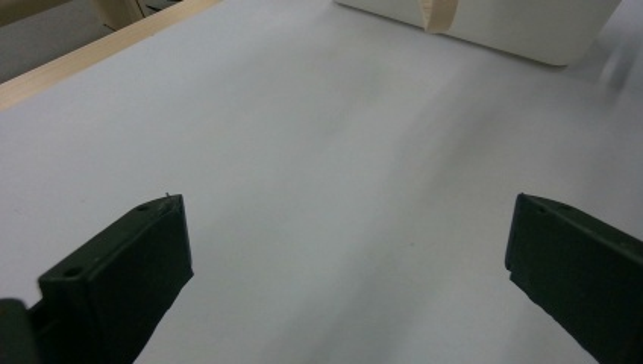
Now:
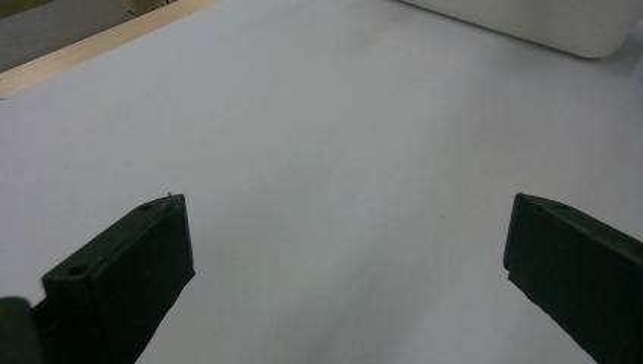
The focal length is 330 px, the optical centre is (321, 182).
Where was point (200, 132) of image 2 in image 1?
[164, 164]
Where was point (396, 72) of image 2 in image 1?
[365, 88]
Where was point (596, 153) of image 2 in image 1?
[568, 166]
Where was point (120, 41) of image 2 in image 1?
[82, 66]
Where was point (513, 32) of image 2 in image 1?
[481, 41]
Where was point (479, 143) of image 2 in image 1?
[451, 161]
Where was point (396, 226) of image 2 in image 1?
[366, 257]
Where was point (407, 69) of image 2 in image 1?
[376, 84]
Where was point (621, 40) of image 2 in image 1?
[585, 47]
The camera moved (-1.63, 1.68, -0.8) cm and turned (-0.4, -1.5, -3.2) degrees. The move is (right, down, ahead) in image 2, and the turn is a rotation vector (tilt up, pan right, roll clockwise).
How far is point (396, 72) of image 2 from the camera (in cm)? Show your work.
Same point in image 1: (365, 88)
Lens distortion: small
Without the rotation = (365, 88) rotated by (0.4, 1.5, 3.2) degrees = (379, 88)
Disparity in x = 379 - 396 = -17 px
Pixels from centre = 379 - 321 = 58 px
Depth = (focal length * move right - pixels from centre * move ahead) / disparity = (330 * (-1.63) - 58 * (-0.8)) / (-17) = (-537.9 - (-46.4)) / (-17) = -491.5 / (-17) = 28.9 cm
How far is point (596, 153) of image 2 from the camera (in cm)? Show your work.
Same point in image 1: (568, 166)
Lens distortion: small
Without the rotation = (568, 166) rotated by (0.4, 1.5, 3.2) degrees = (582, 178)
Disparity in y = 178 - 153 = 25 px
Pixels from centre = 178 - 182 = -4 px
Depth = (focal length * move down - pixels from centre * move ahead) / disparity = (330 * 1.68 - (-4) * (-0.8)) / 25 = (554.4 - 3.2) / 25 = 551.2 / 25 = 22.0 cm
